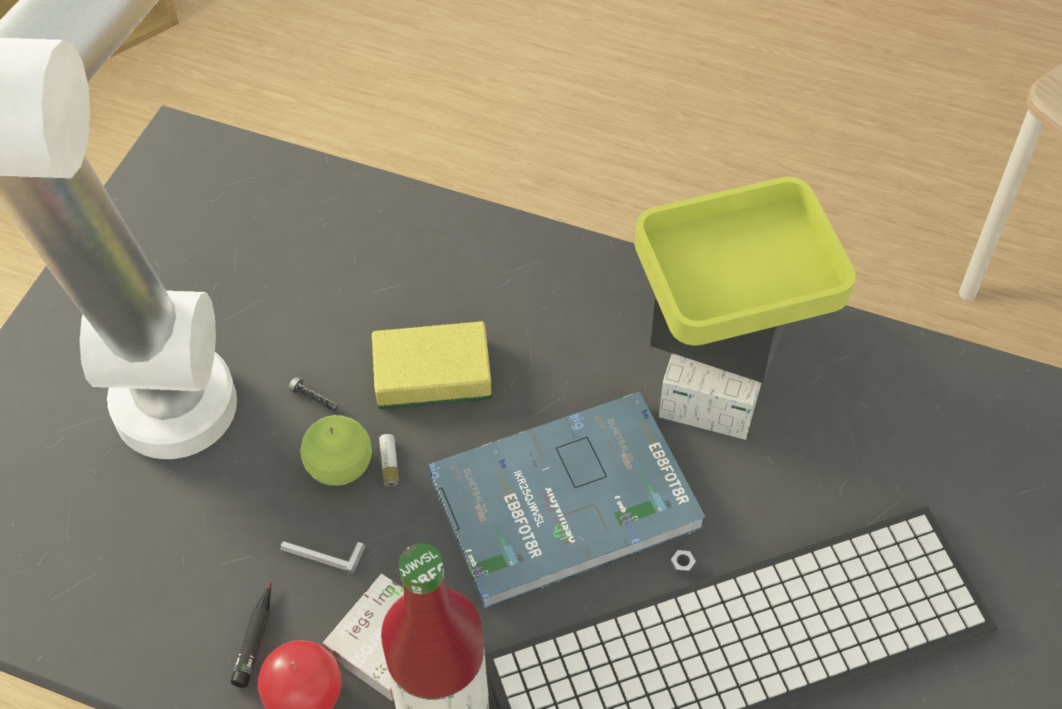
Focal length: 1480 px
The marker located at [252, 641] lies at roughly 1.29 m from the camera.
The picture puts the nut located at [683, 556] at a depth of 1.34 m.
The distance between the camera and the tray located at [742, 260] comes out to 1.36 m.
The camera depth at the point at [679, 193] is 2.58 m.
